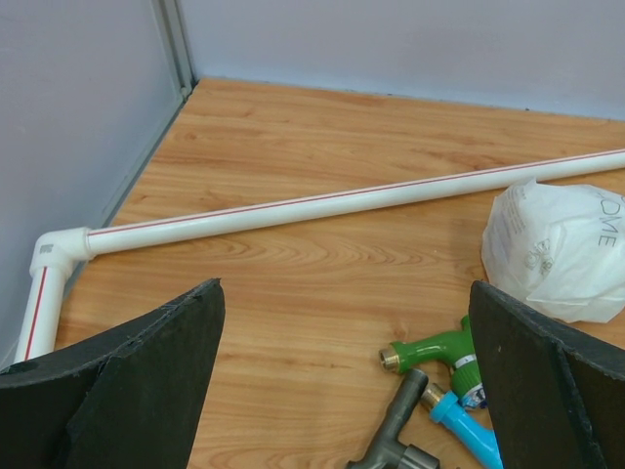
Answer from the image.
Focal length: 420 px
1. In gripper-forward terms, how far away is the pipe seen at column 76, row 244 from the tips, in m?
0.171 meters.
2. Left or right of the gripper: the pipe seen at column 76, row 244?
Left.
